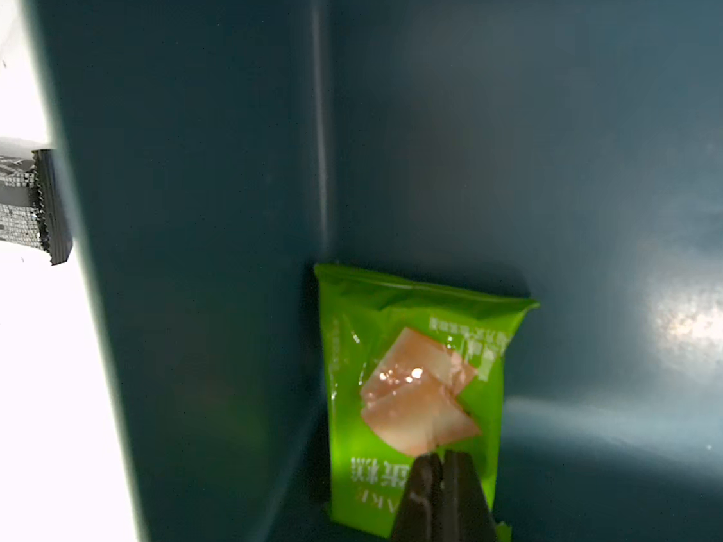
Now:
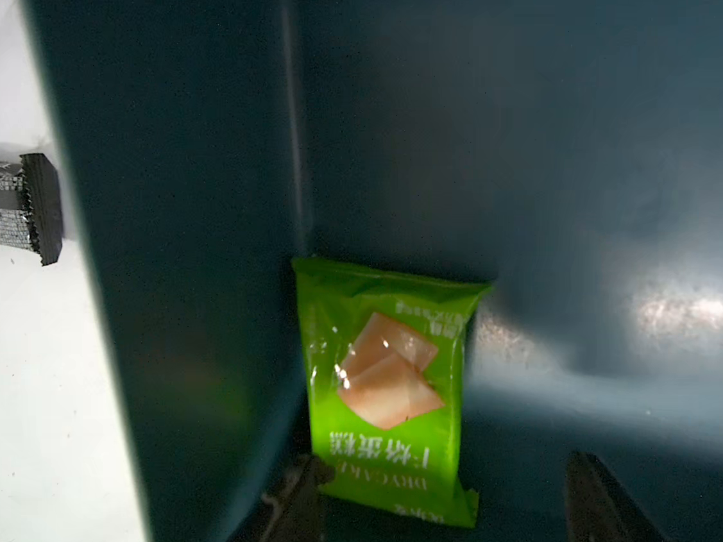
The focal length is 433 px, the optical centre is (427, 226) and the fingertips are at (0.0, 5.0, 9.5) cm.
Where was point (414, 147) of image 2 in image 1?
[451, 147]
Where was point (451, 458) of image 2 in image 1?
[486, 490]
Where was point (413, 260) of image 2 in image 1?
[448, 271]
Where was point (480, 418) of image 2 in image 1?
[517, 447]
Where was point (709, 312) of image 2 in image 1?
out of view
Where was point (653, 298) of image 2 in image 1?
[721, 319]
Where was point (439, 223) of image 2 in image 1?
[475, 231]
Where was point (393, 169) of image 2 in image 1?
[427, 171]
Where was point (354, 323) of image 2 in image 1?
[382, 339]
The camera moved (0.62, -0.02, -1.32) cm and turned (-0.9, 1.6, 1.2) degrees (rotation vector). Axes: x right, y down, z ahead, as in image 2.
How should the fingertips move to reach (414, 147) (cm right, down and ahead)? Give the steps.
Match in image 1: (451, 147)
Lens distortion: small
With the camera's turn undone = (451, 147) rotated by (0.9, -1.6, -1.2) degrees = (437, 140)
Disparity in x = 437 - 414 = 23 px
Pixels from centre = 437 - 427 = 10 px
Depth = (focal length × move right - pixels from centre × move ahead) / disparity = (433 × 0.62 - 10 × (-1.32)) / 23 = (268.46 - (-13.2)) / 23 = 281.66 / 23 = 12.2 cm
Right of the camera = (x - centre x) × depth / focal length = (414 - 427) × 12.2 / 433 = -0.4 cm
Down from the camera = (y - centre y) × depth / focal length = (147 - 226) × 12.2 / 433 = -2.2 cm
Offset = (right, down, depth) - fingertips = (-0.4, -2.2, 12.2) - (0.0, 5.0, 9.5) = (-0.4, -7.2, 2.7) cm
Between the fingers? no
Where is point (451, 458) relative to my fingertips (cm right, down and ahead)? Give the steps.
Match in image 1: (486, 490)
Lens distortion: small
With the camera's turn undone = (486, 490) rotated by (0.9, -1.6, -1.2) degrees = (479, 479)
Disparity in x = 479 - 451 = 28 px
Pixels from centre = 479 - 427 = 52 px
Depth = (focal length × move right - pixels from centre × move ahead) / disparity = (433 × 0.62 - 52 × (-1.32)) / 28 = (268.46 - (-68.64)) / 28 = 337.1 / 28 = 12.0 cm
Right of the camera ≈ 0.7 cm
Down from the camera ≈ 6.0 cm
Offset = (right, down, depth) - fingertips = (0.7, 6.0, 12.0) - (0.0, 5.0, 9.5) = (0.7, 1.0, 2.5) cm
Between the fingers? no
